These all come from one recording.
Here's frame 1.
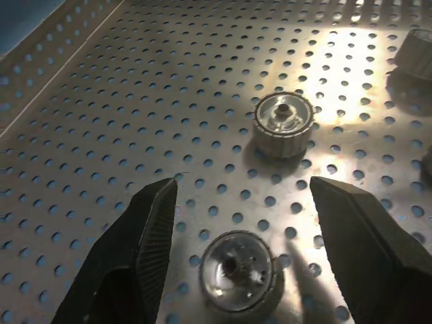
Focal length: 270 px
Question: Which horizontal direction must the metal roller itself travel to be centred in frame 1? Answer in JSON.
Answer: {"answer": "left"}

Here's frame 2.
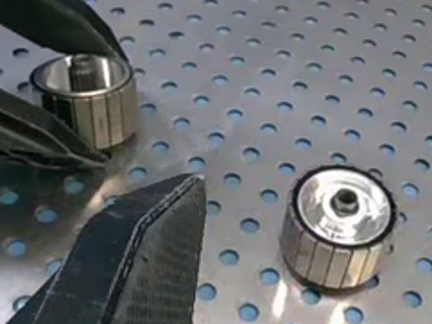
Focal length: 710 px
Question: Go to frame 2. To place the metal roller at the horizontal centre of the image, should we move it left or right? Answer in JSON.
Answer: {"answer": "left"}

